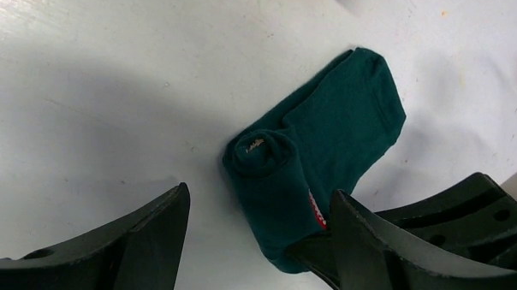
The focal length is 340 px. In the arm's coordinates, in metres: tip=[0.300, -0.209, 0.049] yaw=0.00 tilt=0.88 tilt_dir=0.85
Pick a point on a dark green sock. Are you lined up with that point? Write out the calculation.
Dark green sock: pixel (311, 148)
Spot straight below the gripper: (217, 173)
Error right in the image ≈ 0.062 m
Error up in the image ≈ 0.006 m
Image right, in the arm's axes = (cos(yaw), sin(yaw)) = (cos(0.00), sin(0.00)) = (1.000, 0.000)
Image up, in the arm's axes = (-sin(yaw), cos(yaw)) = (0.000, 1.000)
Move = error right * image right + error up * image up = 0.062 * (1.000, 0.000) + 0.006 * (0.000, 1.000) = (0.062, 0.006) m
Target = tip + move = (0.300, -0.209) + (0.062, 0.006) = (0.362, -0.203) m
Distance to move = sqrt(0.062^2 + 0.006^2) = 0.062 m
Lined up (within 0.02 m)? 0.062 >= 0.02, so no
